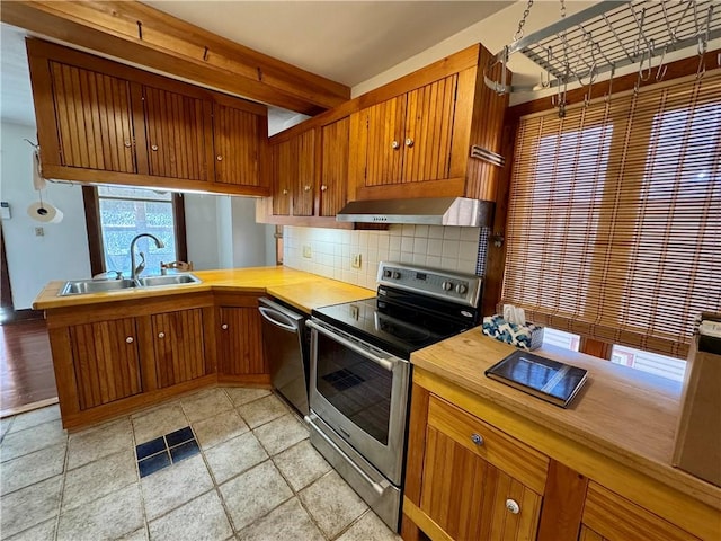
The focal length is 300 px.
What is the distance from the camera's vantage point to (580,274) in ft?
4.25

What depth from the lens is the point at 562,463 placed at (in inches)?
33.8

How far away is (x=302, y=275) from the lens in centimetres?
280

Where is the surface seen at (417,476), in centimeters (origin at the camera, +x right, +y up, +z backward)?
(25, -89, -127)

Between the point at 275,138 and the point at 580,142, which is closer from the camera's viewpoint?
the point at 580,142

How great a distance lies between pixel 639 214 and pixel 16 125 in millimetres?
5909

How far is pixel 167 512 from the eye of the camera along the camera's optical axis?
145 centimetres

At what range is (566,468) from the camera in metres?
0.85

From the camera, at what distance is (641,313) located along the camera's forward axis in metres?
1.14

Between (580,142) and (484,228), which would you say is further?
(484,228)

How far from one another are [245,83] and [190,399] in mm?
2362

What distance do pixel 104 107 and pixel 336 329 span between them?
2.10 meters

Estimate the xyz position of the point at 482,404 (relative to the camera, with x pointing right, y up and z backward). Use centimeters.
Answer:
(42, -46, -102)

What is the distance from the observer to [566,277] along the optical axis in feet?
4.40

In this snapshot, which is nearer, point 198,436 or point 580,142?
point 580,142

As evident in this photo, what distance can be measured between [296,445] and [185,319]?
1256mm

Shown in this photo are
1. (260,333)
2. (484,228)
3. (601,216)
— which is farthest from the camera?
(260,333)

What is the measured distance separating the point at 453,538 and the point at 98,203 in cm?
530

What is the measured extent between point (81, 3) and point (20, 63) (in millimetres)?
1289

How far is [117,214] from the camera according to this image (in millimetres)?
4230

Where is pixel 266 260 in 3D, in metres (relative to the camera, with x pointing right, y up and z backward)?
(-1.64, 0.17, -5.16)

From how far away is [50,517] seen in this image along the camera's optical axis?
4.61 feet

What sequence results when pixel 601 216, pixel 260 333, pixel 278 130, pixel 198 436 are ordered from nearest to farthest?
1. pixel 601 216
2. pixel 198 436
3. pixel 260 333
4. pixel 278 130
